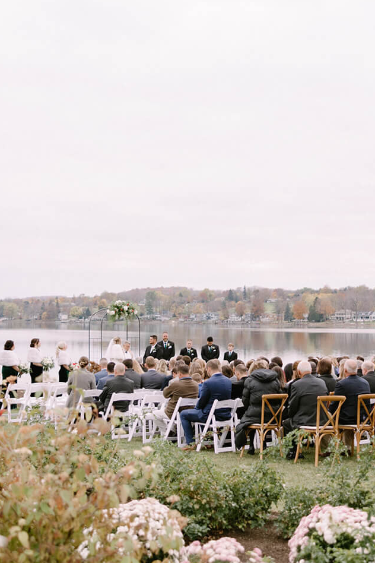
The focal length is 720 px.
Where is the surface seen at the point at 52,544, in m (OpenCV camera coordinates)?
(-0.56, 1.09, 3.10)

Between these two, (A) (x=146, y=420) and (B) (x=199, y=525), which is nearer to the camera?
(B) (x=199, y=525)

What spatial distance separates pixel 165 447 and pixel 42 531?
3.71 meters

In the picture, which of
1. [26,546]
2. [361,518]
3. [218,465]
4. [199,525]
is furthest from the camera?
[218,465]

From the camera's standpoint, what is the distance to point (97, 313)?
22.2 metres

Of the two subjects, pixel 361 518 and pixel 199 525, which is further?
pixel 199 525

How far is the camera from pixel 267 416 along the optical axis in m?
10.6

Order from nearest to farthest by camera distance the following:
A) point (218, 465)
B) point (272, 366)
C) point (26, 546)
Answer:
point (26, 546), point (218, 465), point (272, 366)

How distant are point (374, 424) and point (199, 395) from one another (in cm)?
280

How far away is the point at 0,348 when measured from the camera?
2409 inches

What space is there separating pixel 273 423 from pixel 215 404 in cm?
90

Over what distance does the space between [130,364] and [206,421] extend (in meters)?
3.18

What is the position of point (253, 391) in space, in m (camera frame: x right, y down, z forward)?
(0.96, 1.58, 10.48)

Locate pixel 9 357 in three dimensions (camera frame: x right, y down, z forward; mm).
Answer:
(-3700, 1575, 15288)

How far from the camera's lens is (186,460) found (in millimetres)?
6430

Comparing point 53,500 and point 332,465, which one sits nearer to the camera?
point 53,500

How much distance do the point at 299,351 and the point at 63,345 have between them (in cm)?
3927

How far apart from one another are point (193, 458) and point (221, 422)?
14.6 feet

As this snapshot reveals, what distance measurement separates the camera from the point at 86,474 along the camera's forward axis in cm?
342

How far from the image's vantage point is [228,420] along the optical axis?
37.2 feet

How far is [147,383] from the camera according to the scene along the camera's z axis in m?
13.5

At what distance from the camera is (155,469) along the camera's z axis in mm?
3336

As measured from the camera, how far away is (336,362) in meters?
15.4
